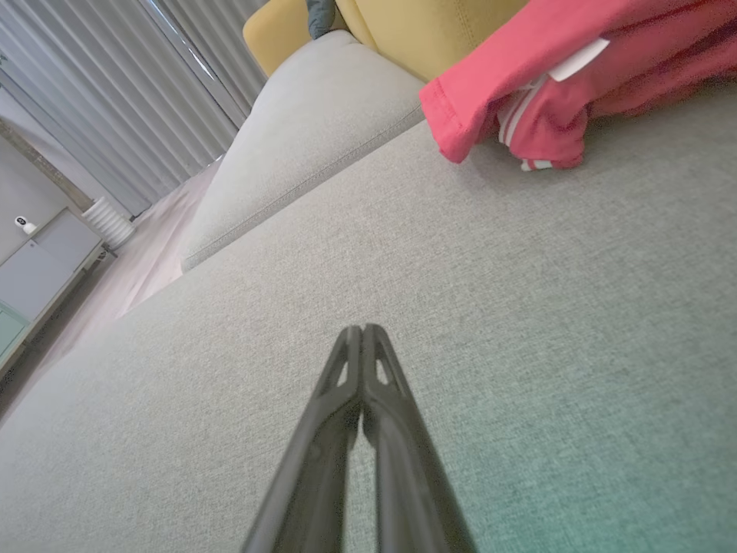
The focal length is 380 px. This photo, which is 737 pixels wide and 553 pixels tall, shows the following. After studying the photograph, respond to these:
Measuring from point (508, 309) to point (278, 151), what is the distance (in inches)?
24.78

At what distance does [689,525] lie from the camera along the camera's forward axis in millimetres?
101

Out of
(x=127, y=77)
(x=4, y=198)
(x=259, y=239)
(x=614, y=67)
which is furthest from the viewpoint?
(x=127, y=77)

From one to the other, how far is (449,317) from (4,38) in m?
4.665

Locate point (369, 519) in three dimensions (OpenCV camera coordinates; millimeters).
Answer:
(1, 95, 140)

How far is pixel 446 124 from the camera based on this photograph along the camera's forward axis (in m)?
0.237

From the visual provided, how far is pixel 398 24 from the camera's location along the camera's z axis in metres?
0.777

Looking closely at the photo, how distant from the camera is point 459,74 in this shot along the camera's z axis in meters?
0.279

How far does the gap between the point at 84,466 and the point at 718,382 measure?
0.371 m

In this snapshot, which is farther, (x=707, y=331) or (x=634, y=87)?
(x=634, y=87)

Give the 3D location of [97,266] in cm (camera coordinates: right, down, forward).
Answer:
(-224.9, -8.2, 304.9)

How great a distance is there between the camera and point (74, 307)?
2.554 m

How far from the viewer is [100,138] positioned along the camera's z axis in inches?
140.58

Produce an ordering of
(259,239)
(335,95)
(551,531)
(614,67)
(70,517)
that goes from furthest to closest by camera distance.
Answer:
(335,95), (259,239), (70,517), (614,67), (551,531)

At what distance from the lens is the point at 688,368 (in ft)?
0.410

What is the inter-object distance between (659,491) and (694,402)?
0.031m

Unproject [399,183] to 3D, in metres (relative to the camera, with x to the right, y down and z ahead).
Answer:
(0.024, -0.073, 0.303)

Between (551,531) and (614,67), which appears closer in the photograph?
(551,531)

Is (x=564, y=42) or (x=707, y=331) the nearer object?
(x=707, y=331)

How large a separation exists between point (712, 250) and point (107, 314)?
2.420 m

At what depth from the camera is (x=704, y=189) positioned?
6.49 inches

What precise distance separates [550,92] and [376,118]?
0.461m

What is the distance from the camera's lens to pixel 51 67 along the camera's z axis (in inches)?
126.36
